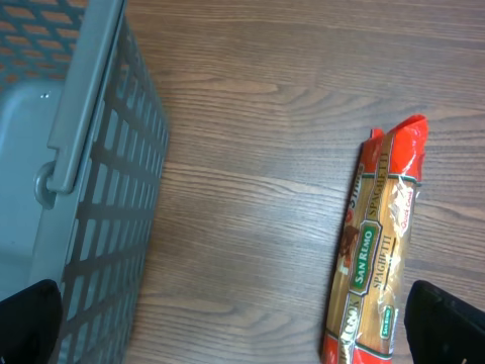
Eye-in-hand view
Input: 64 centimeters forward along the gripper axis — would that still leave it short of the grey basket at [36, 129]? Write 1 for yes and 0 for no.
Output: 0
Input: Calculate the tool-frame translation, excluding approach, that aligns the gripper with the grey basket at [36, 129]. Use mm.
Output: It's 260 millimeters to the left and 58 millimeters down.
